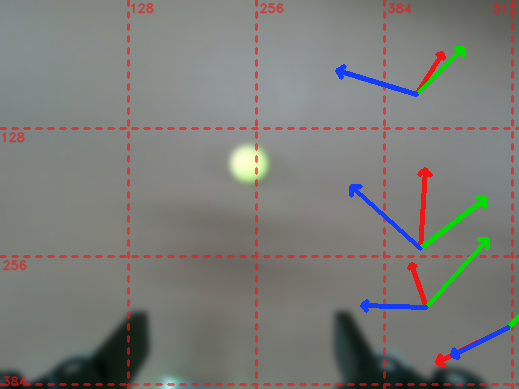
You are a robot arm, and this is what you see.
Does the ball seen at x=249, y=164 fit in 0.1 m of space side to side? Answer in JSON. {"result": true}
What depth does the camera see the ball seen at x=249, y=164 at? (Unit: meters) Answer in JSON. {"result_m": 0.547}
